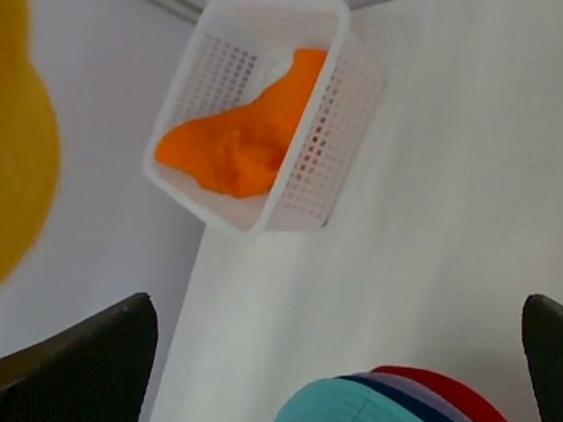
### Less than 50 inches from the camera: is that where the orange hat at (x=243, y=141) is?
yep

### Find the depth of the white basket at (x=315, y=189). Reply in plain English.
About 25.8 inches.

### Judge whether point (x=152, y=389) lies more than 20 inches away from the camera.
yep

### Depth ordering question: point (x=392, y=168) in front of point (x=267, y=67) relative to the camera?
yep

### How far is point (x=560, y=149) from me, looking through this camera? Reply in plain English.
19.3 inches or so.

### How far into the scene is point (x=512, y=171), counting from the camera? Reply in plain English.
20.5 inches from the camera.

